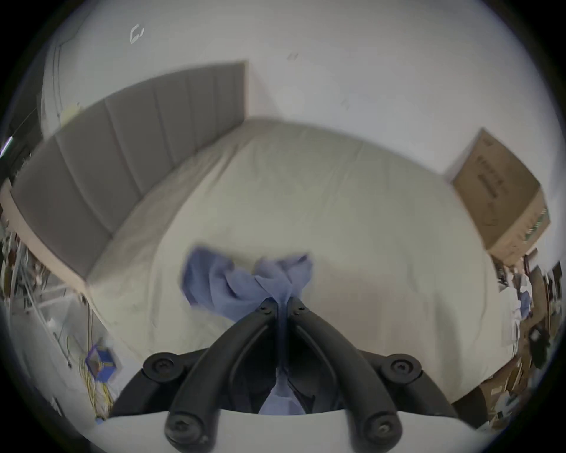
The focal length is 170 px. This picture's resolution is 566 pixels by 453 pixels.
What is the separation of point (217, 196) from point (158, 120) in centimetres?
32.3

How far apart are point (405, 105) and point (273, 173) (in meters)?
0.866

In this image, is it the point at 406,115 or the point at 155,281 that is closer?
the point at 155,281

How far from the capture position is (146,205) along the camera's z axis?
38.7 centimetres

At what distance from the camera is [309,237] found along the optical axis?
0.372 m

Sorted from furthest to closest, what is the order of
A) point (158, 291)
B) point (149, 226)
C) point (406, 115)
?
point (406, 115) > point (149, 226) > point (158, 291)

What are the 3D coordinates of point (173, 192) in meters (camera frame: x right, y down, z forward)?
(-0.333, -0.106, 0.429)

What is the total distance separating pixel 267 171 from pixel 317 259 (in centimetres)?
32.9

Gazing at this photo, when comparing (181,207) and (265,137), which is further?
(265,137)

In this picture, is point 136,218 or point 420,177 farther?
point 420,177

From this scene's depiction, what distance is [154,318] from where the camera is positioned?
0.735ft

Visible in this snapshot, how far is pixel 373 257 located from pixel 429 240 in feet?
0.865

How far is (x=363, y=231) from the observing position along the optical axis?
0.399 metres

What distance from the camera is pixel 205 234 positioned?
35.0 cm

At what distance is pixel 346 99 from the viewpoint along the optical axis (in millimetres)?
704

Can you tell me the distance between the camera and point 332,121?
2.710 ft

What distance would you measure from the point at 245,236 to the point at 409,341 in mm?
426

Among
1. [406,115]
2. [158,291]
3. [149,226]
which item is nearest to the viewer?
[158,291]

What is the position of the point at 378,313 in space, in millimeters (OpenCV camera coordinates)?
(190, 173, 271)

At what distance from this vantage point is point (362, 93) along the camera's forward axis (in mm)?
643

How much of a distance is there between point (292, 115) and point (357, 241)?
87.1cm

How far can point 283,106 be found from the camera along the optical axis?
0.838 metres

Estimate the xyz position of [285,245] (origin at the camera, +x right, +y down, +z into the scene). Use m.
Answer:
(0.005, 0.039, 0.353)
